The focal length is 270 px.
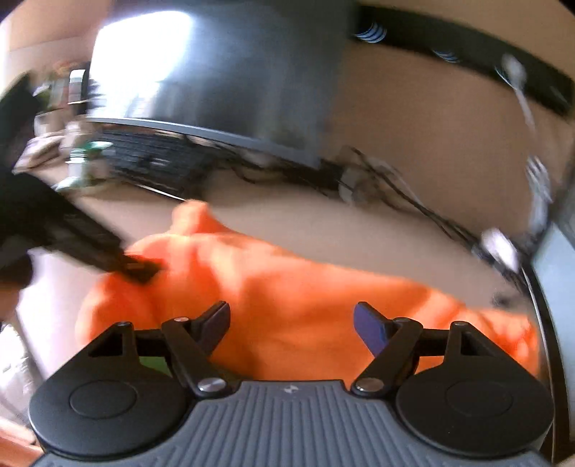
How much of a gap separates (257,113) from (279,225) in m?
0.176

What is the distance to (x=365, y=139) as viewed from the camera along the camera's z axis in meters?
0.451

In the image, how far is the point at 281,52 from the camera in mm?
309

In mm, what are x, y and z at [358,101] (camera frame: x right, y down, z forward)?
(123, -252, 425)

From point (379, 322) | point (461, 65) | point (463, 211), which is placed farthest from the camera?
point (463, 211)

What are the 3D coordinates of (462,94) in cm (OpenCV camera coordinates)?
(28.9, -24.6, 32.7)

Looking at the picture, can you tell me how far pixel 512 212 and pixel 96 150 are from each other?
77.2 cm

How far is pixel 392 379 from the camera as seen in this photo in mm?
56

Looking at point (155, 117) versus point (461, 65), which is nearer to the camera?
point (461, 65)

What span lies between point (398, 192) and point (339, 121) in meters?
0.172

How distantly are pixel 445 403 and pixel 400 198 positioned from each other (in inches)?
18.46

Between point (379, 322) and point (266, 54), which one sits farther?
point (266, 54)

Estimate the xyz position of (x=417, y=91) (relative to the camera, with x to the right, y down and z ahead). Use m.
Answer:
(0.216, -0.255, 0.366)

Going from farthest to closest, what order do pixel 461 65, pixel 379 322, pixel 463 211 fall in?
pixel 463 211, pixel 461 65, pixel 379 322

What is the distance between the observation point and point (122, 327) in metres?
0.076

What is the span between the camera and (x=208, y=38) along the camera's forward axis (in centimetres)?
33.2

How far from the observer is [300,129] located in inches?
13.61

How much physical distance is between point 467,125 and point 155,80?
575 millimetres

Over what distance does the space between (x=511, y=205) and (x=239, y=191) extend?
1.707 ft

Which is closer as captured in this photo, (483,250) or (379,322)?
(379,322)

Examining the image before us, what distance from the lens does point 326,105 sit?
0.322m

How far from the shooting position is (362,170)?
477 mm

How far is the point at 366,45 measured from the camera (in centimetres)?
36.6
